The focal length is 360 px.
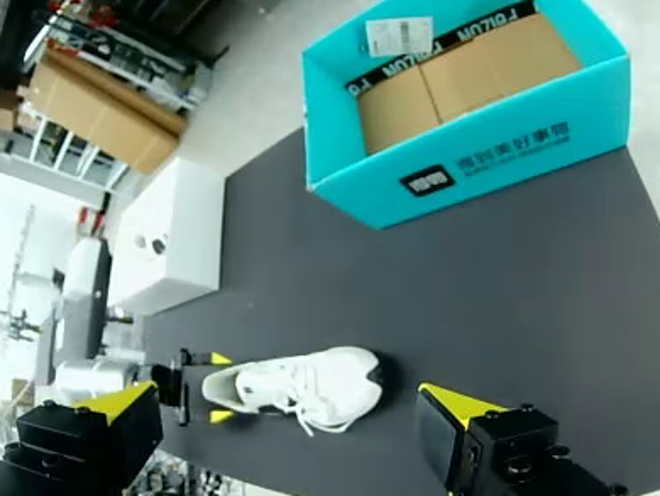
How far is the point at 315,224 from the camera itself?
634mm

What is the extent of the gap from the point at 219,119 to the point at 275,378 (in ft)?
9.24

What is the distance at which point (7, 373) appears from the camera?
2.73 meters

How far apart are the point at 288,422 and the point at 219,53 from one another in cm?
391.7

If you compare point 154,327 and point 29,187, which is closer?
point 154,327

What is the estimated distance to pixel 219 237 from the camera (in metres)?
0.81

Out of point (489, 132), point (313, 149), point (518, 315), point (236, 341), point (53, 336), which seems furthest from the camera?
point (53, 336)

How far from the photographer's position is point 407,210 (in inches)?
19.08

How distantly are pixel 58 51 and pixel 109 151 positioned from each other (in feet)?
4.31

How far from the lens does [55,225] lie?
377.4 centimetres

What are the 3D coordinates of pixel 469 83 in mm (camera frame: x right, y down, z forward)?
(225, -257, 493)

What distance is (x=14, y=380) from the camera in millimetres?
2767

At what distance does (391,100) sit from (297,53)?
2134 millimetres

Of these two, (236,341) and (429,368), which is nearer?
(429,368)

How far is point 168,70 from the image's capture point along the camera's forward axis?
3.11 meters

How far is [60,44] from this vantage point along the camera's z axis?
219.9 centimetres

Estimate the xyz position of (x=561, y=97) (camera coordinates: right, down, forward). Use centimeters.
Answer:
(22.9, -14.7, 27.5)

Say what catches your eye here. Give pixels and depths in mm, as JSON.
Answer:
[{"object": "shoe", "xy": [298, 386], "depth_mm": 448}]
